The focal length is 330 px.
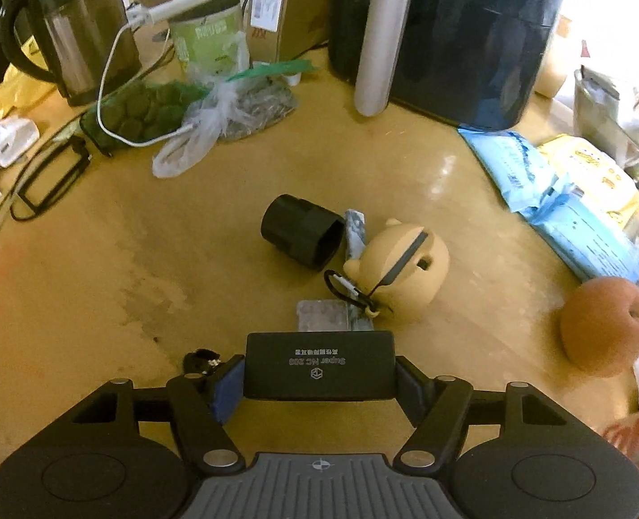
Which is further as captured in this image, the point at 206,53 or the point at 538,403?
the point at 206,53

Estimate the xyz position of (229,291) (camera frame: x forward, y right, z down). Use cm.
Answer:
(23.5, -6.5, 2.3)

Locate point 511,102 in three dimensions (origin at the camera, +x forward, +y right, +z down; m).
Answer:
(0.290, 0.205, -0.173)

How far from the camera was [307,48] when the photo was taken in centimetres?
41.3

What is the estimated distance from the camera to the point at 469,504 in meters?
0.041

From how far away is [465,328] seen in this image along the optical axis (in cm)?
21.9

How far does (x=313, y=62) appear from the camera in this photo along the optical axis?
0.413m

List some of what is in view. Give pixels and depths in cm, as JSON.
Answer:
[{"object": "black rectangular box", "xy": [320, 356], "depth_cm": 13.1}, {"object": "tan bear-shaped case", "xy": [407, 271], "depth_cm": 19.4}, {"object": "brown round fruit", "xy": [604, 329], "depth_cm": 16.2}, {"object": "grey flat packet", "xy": [324, 314], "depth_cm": 21.6}, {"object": "black cylinder", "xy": [302, 238], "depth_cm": 21.5}]

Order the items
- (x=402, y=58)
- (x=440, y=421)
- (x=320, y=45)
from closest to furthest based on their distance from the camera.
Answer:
1. (x=440, y=421)
2. (x=402, y=58)
3. (x=320, y=45)

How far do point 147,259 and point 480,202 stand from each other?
0.293 m

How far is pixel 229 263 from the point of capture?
247 mm

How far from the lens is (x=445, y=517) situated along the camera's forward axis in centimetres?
3.9

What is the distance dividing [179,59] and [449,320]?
0.441 metres

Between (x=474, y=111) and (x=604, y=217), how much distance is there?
0.563 ft

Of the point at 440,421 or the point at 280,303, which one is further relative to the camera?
the point at 280,303

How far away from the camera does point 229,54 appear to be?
352 millimetres

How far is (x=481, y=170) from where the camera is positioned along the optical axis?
0.302 metres
